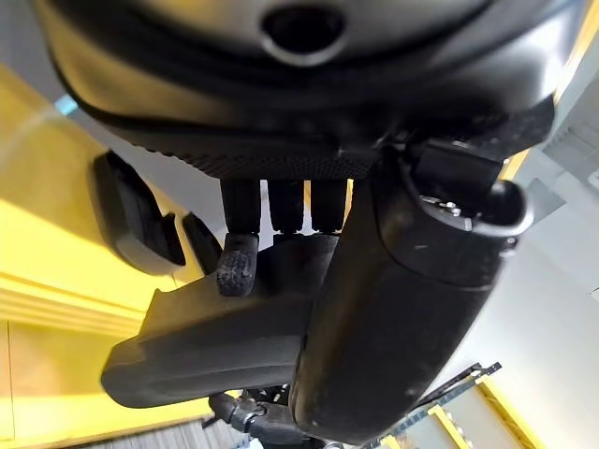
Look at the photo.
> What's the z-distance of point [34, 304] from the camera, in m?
0.278 m.
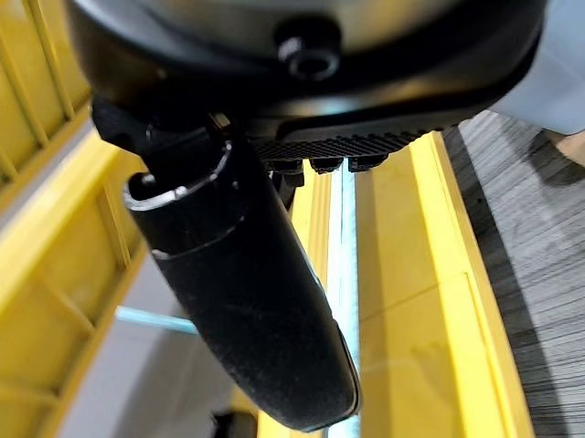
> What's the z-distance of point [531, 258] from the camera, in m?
0.734 m.
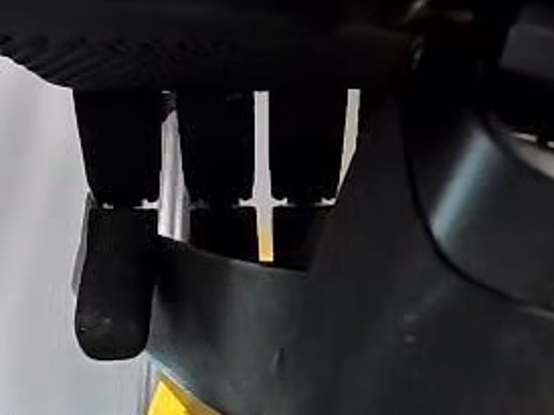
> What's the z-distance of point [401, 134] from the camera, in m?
0.061 m.
